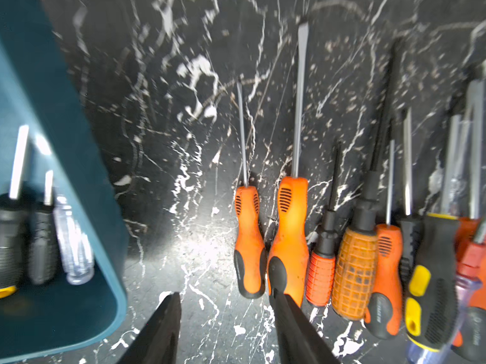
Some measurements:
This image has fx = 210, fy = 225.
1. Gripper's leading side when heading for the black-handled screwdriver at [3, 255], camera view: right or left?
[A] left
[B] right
A
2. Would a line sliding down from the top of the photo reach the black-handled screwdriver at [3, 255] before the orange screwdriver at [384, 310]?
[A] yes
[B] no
A
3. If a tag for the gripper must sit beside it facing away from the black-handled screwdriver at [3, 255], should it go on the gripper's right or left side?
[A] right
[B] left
A
